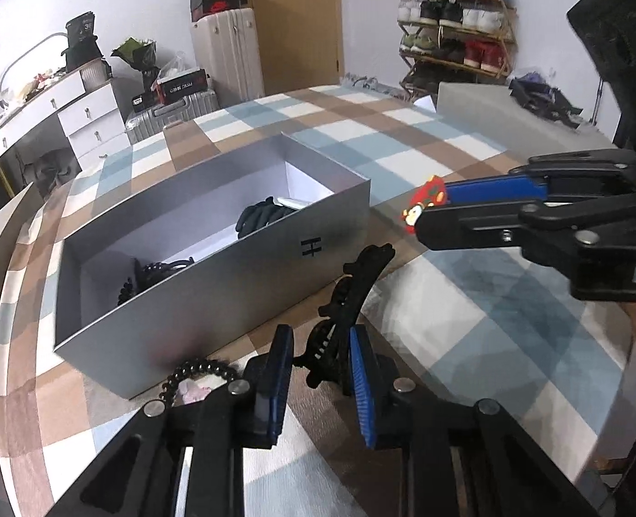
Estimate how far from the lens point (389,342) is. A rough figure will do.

0.15 m

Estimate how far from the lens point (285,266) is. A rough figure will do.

0.14 m

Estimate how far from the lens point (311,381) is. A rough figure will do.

0.12 m

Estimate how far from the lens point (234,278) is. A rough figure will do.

0.13 m

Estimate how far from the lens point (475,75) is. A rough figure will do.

1.09 m

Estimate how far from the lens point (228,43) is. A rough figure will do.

1.11 m

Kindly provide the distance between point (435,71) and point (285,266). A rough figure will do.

1.74 m

